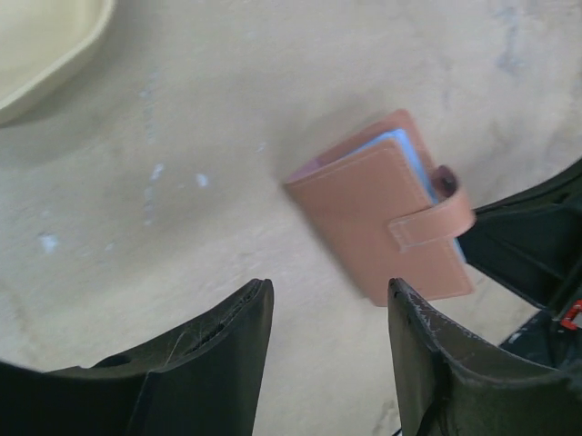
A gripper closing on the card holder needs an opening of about 8.7 cm.
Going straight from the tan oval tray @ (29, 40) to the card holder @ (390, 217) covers 17.5 cm.
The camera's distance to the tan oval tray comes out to 15.5 cm.
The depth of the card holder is 21.2 cm.
